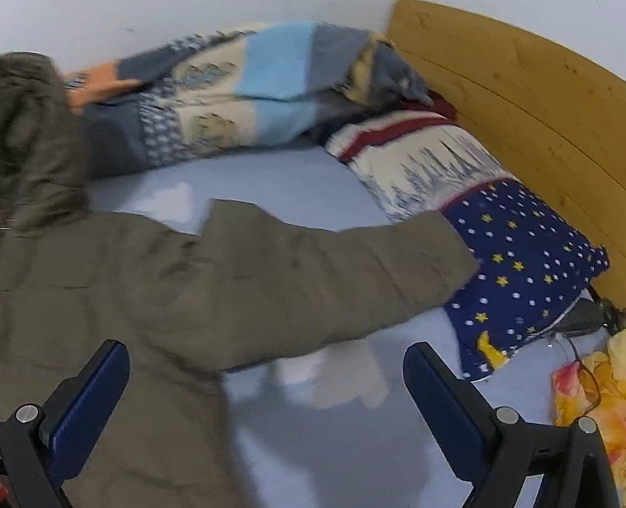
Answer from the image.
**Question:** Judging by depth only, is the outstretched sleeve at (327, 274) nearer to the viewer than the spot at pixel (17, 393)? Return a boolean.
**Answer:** False

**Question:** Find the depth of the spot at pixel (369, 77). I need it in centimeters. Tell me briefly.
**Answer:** 55 cm or so.

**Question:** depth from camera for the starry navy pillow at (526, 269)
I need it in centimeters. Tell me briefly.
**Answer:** I'd estimate 40 cm.

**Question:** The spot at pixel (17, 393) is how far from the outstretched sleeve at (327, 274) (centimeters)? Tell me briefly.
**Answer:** About 37 cm apart.

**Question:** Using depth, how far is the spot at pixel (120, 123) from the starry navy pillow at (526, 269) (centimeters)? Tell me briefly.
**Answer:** Approximately 71 cm.

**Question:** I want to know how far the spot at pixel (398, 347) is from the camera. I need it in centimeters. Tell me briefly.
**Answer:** Around 38 cm.

